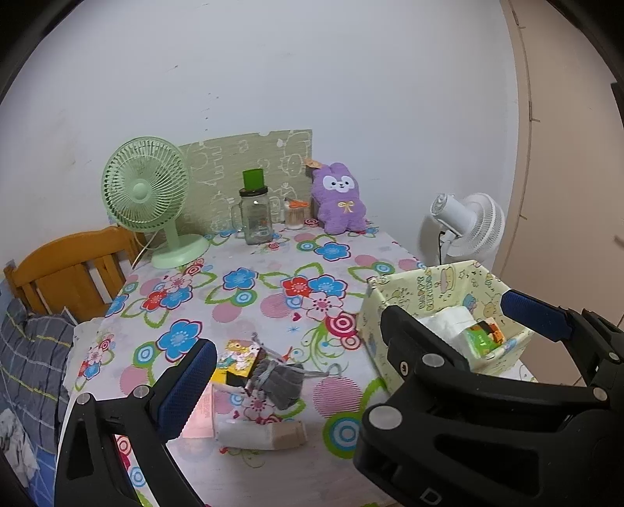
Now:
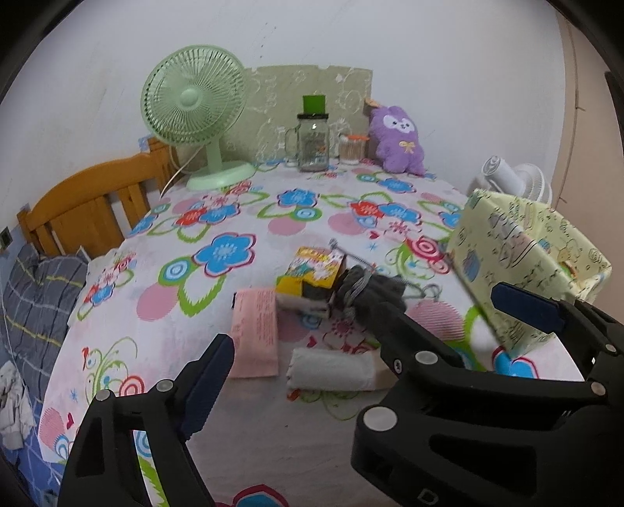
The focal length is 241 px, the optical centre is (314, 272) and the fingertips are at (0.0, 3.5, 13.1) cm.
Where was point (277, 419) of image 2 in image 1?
[213, 464]
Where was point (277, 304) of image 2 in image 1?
[213, 387]
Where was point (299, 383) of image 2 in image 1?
[224, 443]
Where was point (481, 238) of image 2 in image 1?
[375, 325]
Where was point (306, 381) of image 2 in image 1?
[228, 442]
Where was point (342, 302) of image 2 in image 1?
[255, 387]
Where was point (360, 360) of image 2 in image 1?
[264, 429]
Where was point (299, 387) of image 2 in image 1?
[225, 446]
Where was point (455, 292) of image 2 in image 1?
[360, 367]
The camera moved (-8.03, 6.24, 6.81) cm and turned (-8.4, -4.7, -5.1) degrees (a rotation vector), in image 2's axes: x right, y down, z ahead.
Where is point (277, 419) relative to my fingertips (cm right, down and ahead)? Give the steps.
Match in image 1: (213, 464)
Lens distortion: too large to triangulate
Estimated depth ≈ 14.1 cm
Right of the camera ≈ -2.5 cm
Down from the camera ≈ 10.0 cm
From the fingertips = (right, down, depth) − fingertips = (-2.5, 10.0, 14.1) − (0.0, 3.5, 13.1) = (-2.5, 6.5, 1.0) cm
Between the fingers? no
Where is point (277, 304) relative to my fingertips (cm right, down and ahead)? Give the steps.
Match in image 1: (213, 387)
Lens distortion: too large to triangulate
Estimated depth ≈ 21.6 cm
Right of the camera = (x − centre x) × depth ÷ focal length = (277 − 314) × 21.6 ÷ 241 = -3.3 cm
Down from the camera = (y − centre y) × depth ÷ focal length = (304 − 272) × 21.6 ÷ 241 = 2.9 cm
From the fingertips = (right, down, depth) − fingertips = (-3.3, 2.9, 21.6) − (0.0, 3.5, 13.1) = (-3.3, -0.6, 8.5) cm
Between the fingers? no
